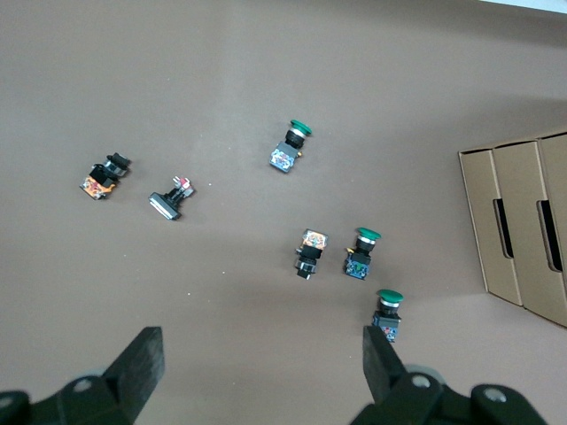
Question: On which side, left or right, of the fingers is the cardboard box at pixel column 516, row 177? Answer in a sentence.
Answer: To line up with the cardboard box at pixel column 516, row 177, the gripper must shift right.

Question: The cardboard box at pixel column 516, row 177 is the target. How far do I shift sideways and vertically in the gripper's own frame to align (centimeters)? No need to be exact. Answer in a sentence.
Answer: To line the gripper up with the cardboard box at pixel column 516, row 177 in its own frame, it should move 31 centimeters right and 7 centimeters up.

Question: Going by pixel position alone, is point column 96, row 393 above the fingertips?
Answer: No.

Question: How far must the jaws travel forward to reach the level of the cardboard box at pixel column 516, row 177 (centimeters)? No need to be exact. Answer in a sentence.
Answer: To be level with the cardboard box at pixel column 516, row 177, the gripper must still advance 28 centimeters.

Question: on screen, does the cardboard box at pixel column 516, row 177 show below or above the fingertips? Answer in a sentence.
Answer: The cardboard box at pixel column 516, row 177 appears above the fingertips in the picture.

